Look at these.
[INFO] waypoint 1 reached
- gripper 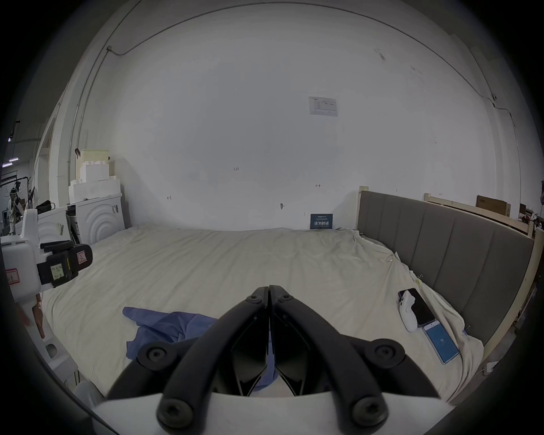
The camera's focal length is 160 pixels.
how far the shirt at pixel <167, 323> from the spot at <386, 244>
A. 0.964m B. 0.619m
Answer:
A
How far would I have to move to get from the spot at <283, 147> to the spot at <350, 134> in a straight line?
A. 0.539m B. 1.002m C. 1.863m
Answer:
A
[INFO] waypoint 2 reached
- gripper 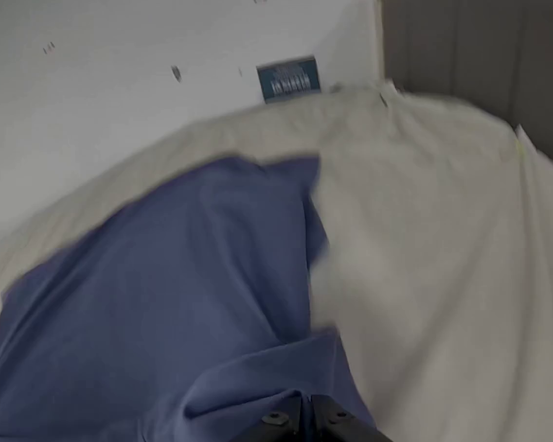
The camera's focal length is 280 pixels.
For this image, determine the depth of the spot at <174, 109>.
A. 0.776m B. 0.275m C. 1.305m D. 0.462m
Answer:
A
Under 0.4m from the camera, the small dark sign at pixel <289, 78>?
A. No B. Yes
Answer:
A
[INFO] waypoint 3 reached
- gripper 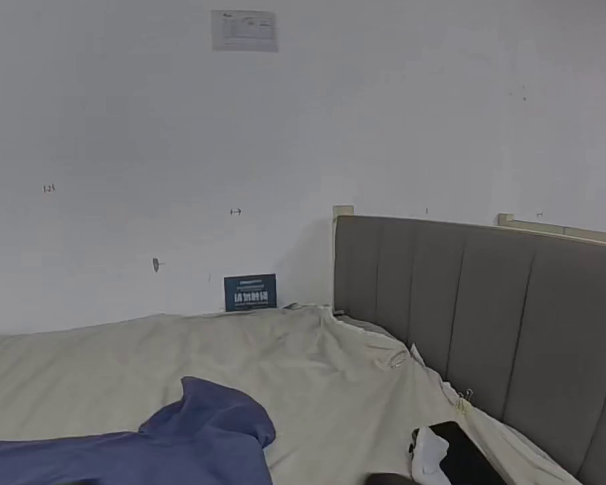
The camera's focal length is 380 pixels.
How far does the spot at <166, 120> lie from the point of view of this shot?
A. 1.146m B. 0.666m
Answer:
A
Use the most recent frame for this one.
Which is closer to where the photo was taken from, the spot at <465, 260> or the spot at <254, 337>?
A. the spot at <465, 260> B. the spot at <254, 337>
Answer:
A
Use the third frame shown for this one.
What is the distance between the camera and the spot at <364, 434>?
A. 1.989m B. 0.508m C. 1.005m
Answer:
B
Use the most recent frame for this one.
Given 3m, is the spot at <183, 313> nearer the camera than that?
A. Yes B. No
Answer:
A
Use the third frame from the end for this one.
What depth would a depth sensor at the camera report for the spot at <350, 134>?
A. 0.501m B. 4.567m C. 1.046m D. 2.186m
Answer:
C
